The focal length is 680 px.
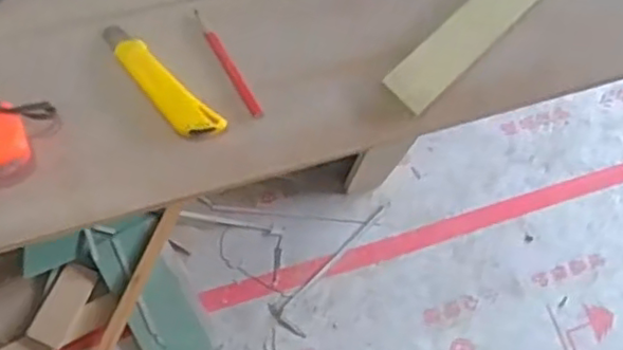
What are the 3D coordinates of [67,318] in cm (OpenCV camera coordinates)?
(-46.8, 27.6, 126.8)

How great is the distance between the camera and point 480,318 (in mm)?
1418

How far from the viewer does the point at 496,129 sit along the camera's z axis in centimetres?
152.5

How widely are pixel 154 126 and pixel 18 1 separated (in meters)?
0.181

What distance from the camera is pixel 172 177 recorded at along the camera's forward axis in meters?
0.648

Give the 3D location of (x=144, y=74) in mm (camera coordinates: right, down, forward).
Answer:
(-159, -95, 643)

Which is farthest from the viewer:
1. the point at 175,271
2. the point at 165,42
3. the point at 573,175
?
the point at 573,175

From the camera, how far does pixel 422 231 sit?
1.447 metres

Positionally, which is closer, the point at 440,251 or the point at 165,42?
the point at 165,42

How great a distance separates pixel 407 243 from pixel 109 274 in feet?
2.001

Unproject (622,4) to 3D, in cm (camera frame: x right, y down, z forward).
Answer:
(33.3, -18.2, 75.7)

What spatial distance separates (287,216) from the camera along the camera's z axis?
140.2cm

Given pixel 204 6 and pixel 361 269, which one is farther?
pixel 361 269

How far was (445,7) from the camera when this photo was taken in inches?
28.76

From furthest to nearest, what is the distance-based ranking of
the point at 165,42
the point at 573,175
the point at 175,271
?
the point at 573,175
the point at 175,271
the point at 165,42

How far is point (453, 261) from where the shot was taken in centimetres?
143.5

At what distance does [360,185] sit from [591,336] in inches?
22.87

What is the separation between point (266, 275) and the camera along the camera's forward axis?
4.517ft

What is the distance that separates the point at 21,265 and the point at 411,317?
780mm

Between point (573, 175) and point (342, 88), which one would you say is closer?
point (342, 88)

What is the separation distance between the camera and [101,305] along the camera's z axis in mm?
1283

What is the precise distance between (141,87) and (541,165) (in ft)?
3.664

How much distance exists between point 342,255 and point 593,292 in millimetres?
550
